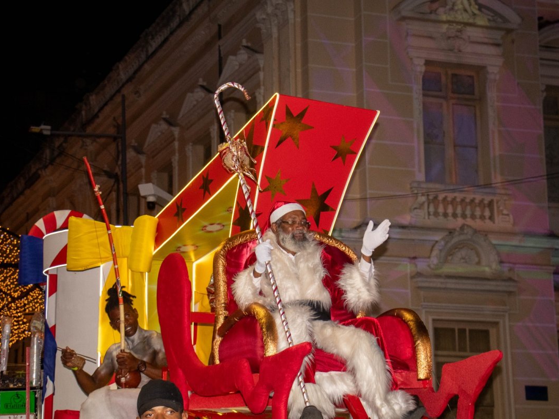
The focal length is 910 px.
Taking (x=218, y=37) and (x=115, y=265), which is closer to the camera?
(x=115, y=265)

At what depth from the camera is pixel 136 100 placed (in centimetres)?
2050

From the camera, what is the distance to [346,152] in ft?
23.1

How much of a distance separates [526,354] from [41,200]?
1849 centimetres

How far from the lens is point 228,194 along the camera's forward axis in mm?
7401

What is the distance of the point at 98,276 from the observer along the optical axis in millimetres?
8633

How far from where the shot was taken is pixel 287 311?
19.7 ft

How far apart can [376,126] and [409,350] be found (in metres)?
7.57

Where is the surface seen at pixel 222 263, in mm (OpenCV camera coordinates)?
(-404, 384, 6487)

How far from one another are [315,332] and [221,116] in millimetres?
1613

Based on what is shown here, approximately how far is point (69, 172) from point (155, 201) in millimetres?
9012

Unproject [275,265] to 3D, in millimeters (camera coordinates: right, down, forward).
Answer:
(-30, 397, 6399)

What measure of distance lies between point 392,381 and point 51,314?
14.4 ft

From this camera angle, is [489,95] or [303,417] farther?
[489,95]

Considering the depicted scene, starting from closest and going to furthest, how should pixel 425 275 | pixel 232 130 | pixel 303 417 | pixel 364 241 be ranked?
pixel 303 417 → pixel 364 241 → pixel 425 275 → pixel 232 130

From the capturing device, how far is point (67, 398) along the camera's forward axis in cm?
849

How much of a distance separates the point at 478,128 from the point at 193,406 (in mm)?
9379

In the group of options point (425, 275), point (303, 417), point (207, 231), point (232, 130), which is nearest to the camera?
point (303, 417)

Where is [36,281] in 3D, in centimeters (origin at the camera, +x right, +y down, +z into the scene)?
(-243, 72, 904)

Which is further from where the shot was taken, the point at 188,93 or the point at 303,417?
the point at 188,93

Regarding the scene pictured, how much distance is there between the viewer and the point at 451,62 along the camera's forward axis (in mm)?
13851

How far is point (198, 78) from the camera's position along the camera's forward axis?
56.9 ft

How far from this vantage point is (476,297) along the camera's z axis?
1319cm
